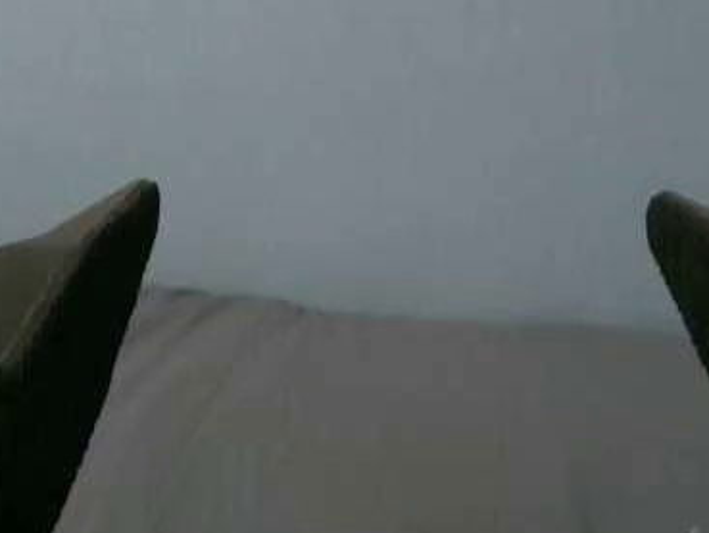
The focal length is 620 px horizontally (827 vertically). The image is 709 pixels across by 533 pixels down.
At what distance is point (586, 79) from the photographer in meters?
0.668

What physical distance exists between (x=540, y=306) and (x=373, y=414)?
0.293 m

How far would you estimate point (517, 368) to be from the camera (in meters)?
0.624

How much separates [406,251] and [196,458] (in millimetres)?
336

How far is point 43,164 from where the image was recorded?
844mm

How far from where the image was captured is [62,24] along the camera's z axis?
2.546ft

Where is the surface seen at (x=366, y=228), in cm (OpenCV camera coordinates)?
(1.4, -3.6, 77.5)

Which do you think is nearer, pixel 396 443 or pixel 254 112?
pixel 396 443

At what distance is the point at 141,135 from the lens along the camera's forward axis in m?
0.798

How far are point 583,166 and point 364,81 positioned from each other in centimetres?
26.0

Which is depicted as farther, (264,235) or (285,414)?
(264,235)

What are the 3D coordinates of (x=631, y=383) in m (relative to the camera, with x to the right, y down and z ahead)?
(0.263, 0.083, 0.596)

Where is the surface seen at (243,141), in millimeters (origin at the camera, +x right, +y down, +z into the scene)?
(-139, -117, 769)

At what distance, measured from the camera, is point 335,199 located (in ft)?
2.525

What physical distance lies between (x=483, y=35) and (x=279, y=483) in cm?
41.3

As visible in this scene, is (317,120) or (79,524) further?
(317,120)

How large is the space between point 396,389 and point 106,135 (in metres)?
0.474

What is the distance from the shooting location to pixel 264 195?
0.787m

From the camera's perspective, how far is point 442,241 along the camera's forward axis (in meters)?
0.761

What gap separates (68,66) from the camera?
79.0 cm

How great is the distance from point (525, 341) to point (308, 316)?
23.9cm
